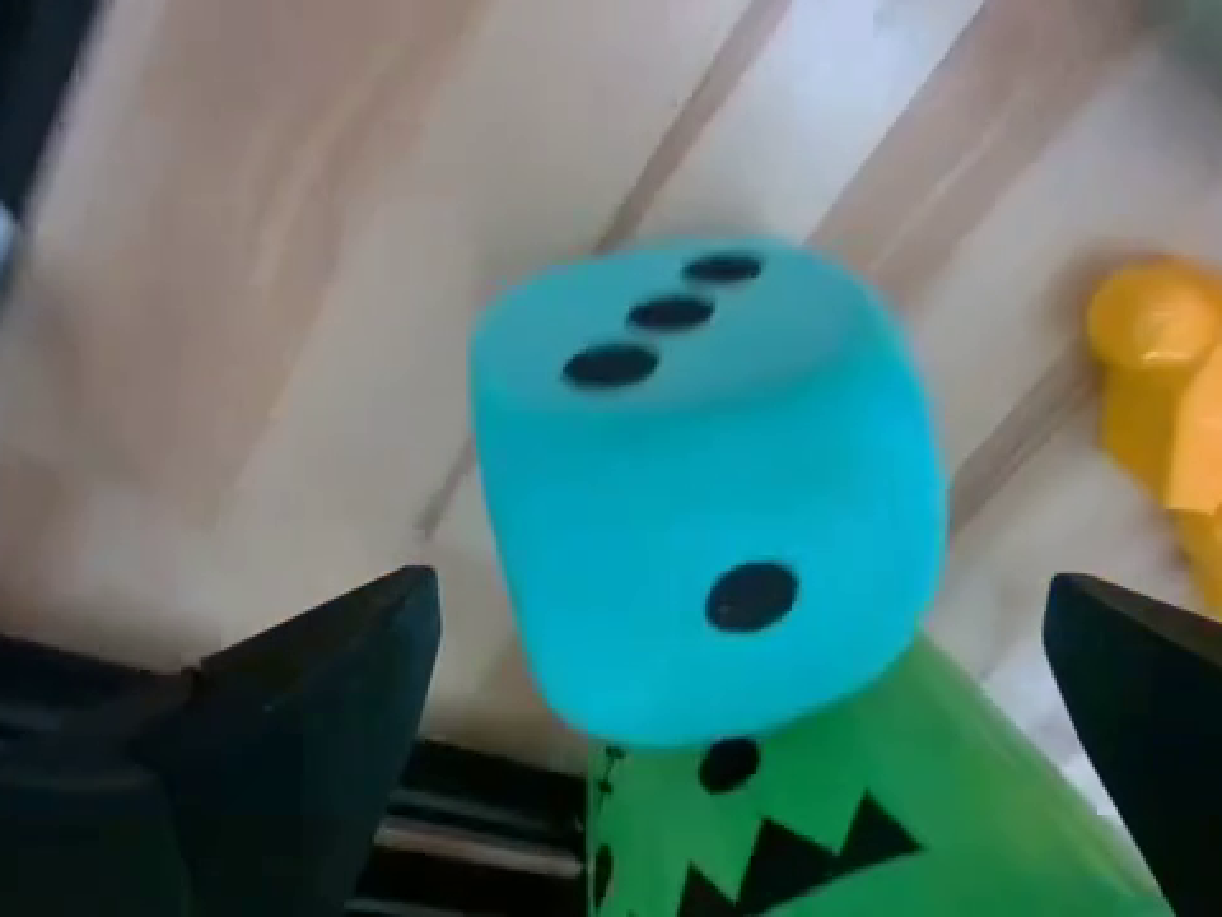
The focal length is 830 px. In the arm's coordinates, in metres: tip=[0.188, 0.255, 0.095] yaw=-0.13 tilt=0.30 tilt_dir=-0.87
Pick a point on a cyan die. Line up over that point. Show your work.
Cyan die: at (709, 490)
Where the gripper would land: (702, 499)
Offset right in the image ~ 0.002 m
Offset up in the image ~ 0.001 m
Image right, in the arm's axes = (cos(yaw), sin(yaw)) = (cos(-0.13), sin(-0.13)) = (0.992, -0.130)
Image up, in the arm's axes = (-sin(yaw), cos(yaw)) = (0.130, 0.992)
Move = offset right * image right + offset up * image up = 0.002 * (0.992, -0.130) + 0.001 * (0.130, 0.992) = (0.002, 0.001) m
New position = tip + move = (0.188, 0.255) + (0.002, 0.001) = (0.190, 0.256) m
Length of the move = sqrt(0.002**2 + 0.001**2) = 0.002 m
Already lined up (within 0.02 m)? 0.002 < 0.02, so yes
